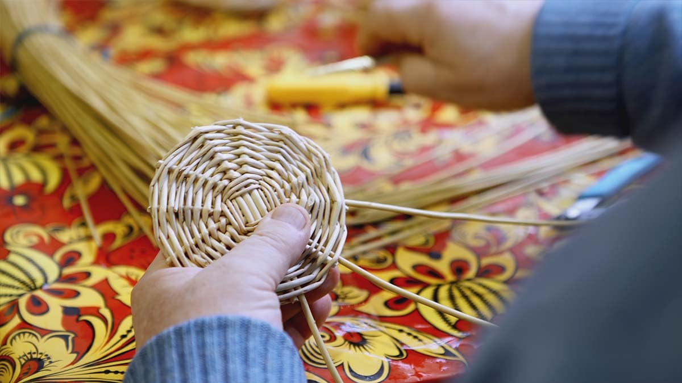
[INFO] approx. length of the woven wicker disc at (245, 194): 9.5 cm
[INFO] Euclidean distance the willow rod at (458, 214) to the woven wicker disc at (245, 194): 13.4 cm
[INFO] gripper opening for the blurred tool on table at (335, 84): 3.2 cm
